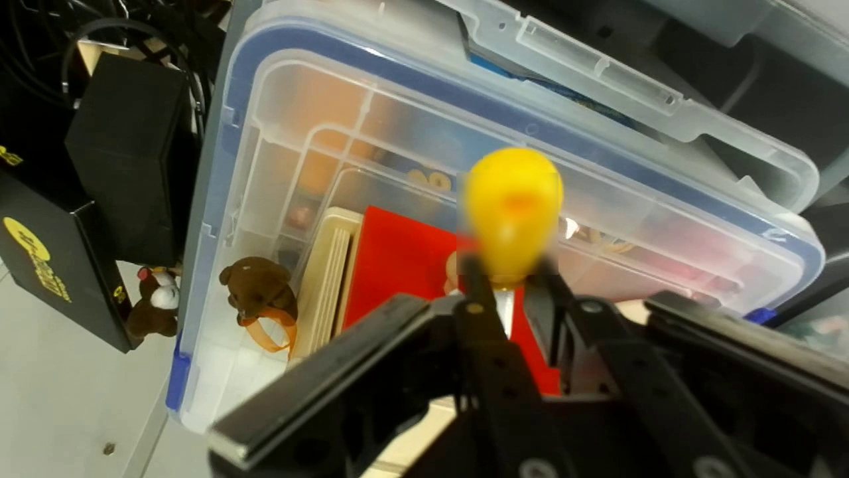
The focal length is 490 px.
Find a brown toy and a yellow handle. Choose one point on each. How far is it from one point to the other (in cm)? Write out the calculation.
Brown toy: pixel (151, 319), depth: about 50.1 cm
Yellow handle: pixel (514, 184), depth: about 15.9 cm
Difference in the image plane: about 32.5 cm
Depth difference = 50.1 - 15.9 = 34.2 cm
Total distance = sqrt(difference in the image plane^2 + depth difference^2) = sqrt(32.5^2 + 34.2^2) = 47.2 cm
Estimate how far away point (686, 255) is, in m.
0.305
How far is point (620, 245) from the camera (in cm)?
30.2
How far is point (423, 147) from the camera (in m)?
0.256
